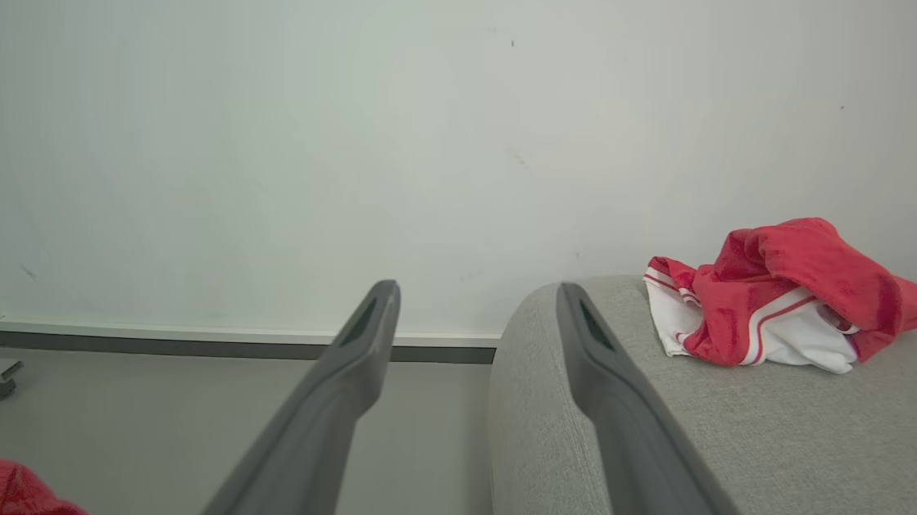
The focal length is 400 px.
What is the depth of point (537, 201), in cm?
69.1
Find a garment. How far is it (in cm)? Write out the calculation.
Pixel: (796, 303)
Endpoints: (776, 225), (801, 365)
Apparent size = √((801 - 776)² + (365 - 225)²) = 142 px
Real size ≈ 11.3 cm
Distance = focal length · real size / apparent size = 400 · 11.3 / 142 = 31.8 cm
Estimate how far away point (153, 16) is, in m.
0.542
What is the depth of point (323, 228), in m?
0.701
